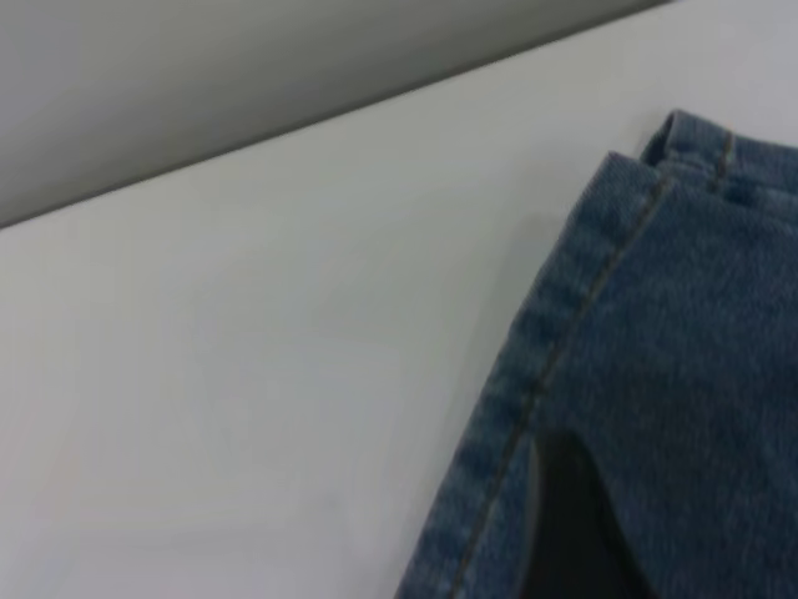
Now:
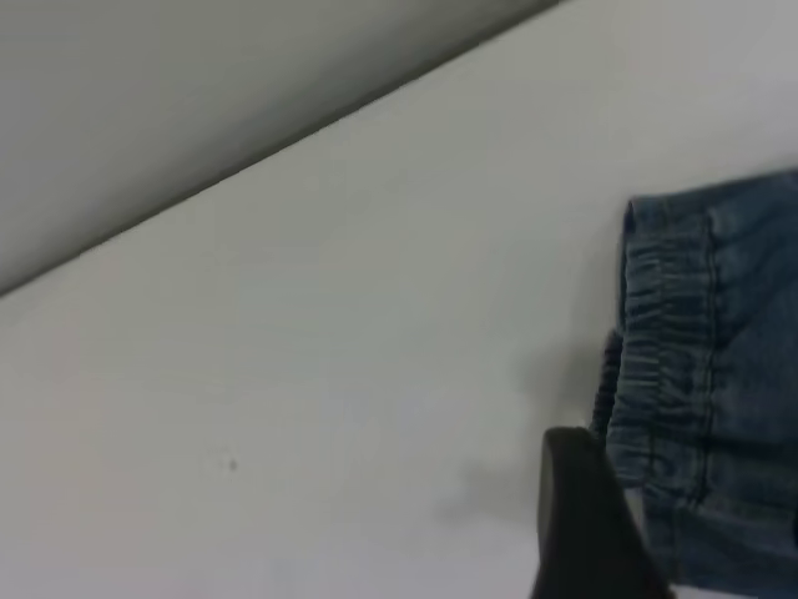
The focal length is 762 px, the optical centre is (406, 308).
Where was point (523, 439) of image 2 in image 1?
out of view
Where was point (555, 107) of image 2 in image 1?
out of view
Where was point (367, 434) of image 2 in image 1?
out of view
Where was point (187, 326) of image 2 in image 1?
out of view
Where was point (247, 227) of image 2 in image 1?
out of view
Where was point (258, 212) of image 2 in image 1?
out of view
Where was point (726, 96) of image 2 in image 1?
out of view
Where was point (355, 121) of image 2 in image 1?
out of view
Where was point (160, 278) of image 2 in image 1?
out of view
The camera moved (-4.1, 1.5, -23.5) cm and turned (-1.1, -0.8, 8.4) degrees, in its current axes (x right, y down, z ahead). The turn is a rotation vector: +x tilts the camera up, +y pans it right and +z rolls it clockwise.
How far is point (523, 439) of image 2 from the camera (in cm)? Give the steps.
Same point in image 1: out of view, so can't triangulate
Estimated depth ≈ 38.0 cm
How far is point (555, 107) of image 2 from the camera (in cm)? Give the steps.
Same point in image 1: out of view, so can't triangulate
Estimated depth ≈ 42.0 cm
